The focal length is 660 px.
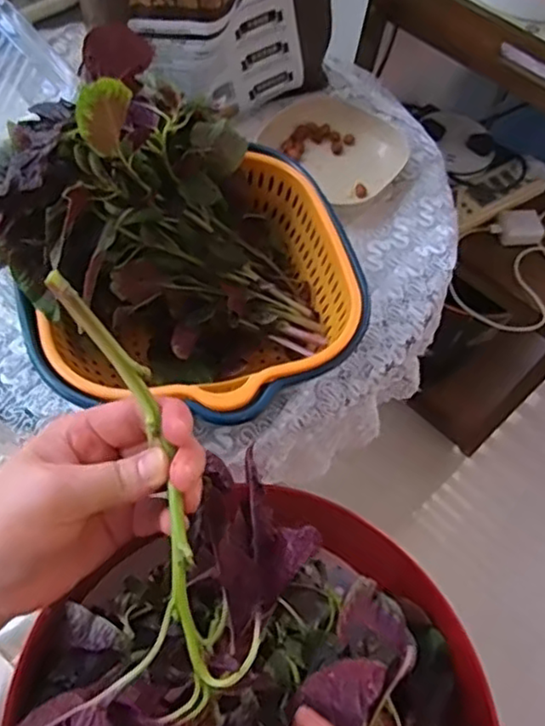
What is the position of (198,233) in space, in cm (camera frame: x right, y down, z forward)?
(-5.8, -10.1, 50.6)

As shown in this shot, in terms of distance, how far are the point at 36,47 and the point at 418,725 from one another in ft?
2.44

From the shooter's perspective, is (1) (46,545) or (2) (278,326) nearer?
(1) (46,545)

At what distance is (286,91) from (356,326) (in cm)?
37.9

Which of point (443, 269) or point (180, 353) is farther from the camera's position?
point (443, 269)

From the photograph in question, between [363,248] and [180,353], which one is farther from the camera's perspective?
[363,248]

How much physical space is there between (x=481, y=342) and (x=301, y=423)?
61.1cm

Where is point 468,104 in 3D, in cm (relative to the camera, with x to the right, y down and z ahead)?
(32.7, -43.3, 108.9)

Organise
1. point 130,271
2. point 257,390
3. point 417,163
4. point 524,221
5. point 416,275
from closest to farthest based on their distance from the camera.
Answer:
point 257,390
point 130,271
point 416,275
point 417,163
point 524,221

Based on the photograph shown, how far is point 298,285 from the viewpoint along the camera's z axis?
0.56 meters

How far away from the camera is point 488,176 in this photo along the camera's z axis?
95.9cm

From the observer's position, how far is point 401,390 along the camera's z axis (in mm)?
661

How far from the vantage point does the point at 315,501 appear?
52.1 centimetres

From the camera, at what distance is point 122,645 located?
1.436 ft

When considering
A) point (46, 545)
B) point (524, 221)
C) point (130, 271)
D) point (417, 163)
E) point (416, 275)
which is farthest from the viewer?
point (524, 221)

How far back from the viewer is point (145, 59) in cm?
50.0

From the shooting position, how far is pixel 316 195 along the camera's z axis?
52.4cm

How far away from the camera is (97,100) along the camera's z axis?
16.04 inches

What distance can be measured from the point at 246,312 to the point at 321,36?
37.4 centimetres

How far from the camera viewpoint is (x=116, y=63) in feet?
1.57

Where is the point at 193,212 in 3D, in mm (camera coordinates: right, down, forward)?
(-62, -119, 510)

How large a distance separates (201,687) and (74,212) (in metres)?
0.31

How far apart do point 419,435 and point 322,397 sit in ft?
2.19
